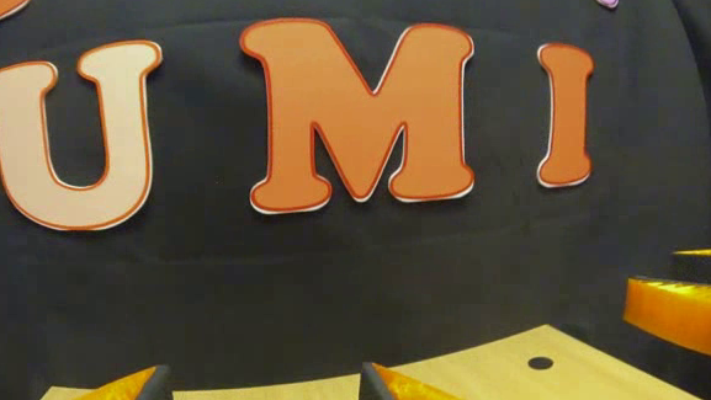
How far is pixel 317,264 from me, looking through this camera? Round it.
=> 0.55 metres
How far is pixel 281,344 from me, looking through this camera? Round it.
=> 0.56 metres
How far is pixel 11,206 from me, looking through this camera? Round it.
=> 0.40 metres
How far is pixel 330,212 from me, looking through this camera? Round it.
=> 0.55 metres
